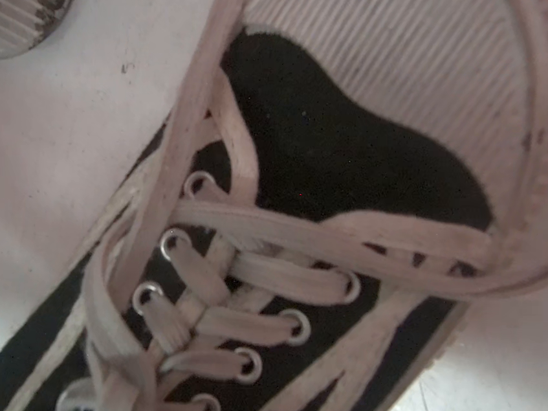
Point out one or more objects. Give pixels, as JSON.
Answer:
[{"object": "laces", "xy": [257, 268]}]

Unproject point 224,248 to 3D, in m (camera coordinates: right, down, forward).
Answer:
(-0.013, 0.010, 0.111)

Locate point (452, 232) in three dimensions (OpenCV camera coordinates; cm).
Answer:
(4.3, 0.6, 11.5)

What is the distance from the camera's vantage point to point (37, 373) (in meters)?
0.109

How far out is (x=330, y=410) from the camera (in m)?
0.115

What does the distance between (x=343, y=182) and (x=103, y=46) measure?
0.363ft

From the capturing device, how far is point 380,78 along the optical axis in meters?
0.120

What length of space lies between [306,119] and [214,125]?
25 millimetres

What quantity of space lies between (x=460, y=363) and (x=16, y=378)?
13.1cm

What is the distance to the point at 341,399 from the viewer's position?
115mm

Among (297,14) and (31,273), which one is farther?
(31,273)

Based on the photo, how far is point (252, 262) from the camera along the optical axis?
0.365 ft

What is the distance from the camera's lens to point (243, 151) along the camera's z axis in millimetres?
114

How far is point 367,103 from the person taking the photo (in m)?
0.121

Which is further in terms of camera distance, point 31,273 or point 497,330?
point 31,273

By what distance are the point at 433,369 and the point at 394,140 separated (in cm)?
7.3

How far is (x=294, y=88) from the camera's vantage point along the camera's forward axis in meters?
0.120

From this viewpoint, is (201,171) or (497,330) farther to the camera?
(497,330)
